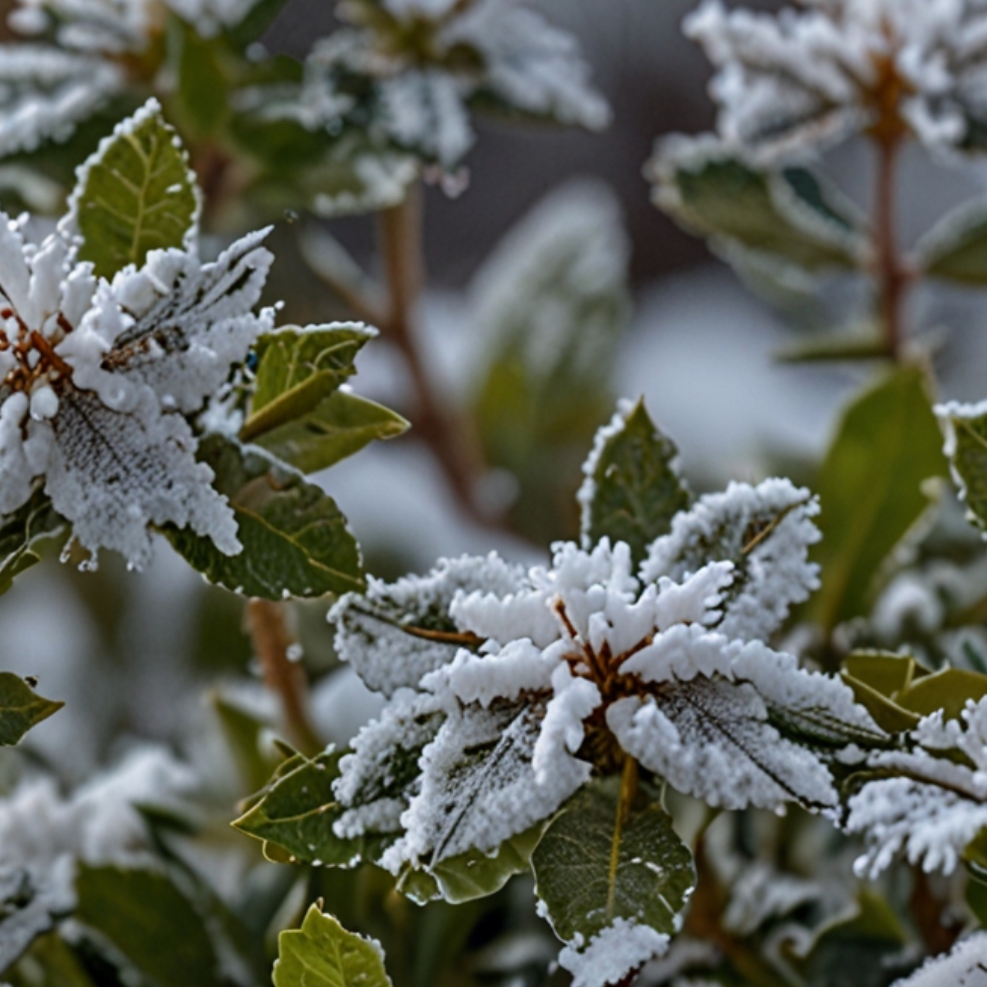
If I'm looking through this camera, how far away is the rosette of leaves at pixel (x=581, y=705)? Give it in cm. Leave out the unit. 39.3
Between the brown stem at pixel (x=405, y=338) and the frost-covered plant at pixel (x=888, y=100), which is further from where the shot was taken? brown stem
